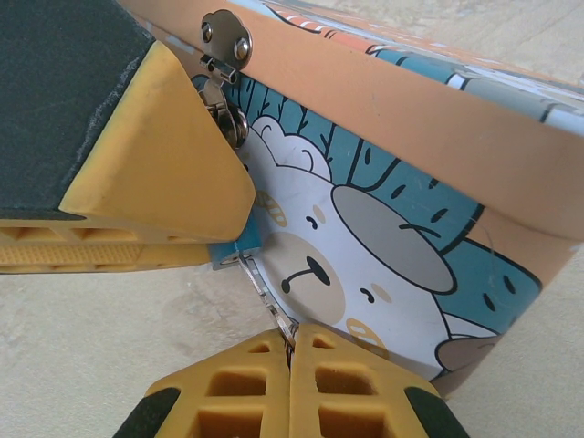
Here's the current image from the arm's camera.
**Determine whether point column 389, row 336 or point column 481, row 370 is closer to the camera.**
Of point column 389, row 336 and point column 481, row 370, nearest the camera position is point column 389, row 336.

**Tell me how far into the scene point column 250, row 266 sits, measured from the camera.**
The distance between the camera and point column 250, row 266 comes out to 10.8 centimeters.

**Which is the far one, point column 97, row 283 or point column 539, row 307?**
Of point column 97, row 283 and point column 539, row 307, the camera is farther from point column 97, row 283.

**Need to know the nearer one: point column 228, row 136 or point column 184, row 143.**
Of point column 228, row 136 and point column 184, row 143, the one in front from the camera's view is point column 184, row 143.

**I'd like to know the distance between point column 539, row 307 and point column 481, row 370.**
The segment joining point column 539, row 307 and point column 481, row 370 has a length of 4.1 centimeters.

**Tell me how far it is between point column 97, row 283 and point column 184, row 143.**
Taking depth into account, point column 97, row 283 and point column 184, row 143 are 16.9 centimeters apart.

